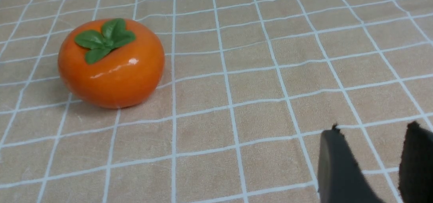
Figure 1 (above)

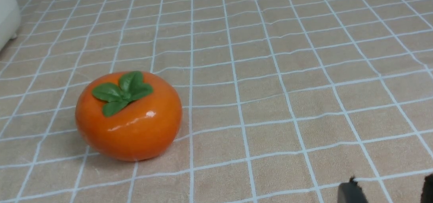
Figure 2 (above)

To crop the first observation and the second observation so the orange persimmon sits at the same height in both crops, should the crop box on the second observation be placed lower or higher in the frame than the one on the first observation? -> lower
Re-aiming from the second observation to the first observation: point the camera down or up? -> down
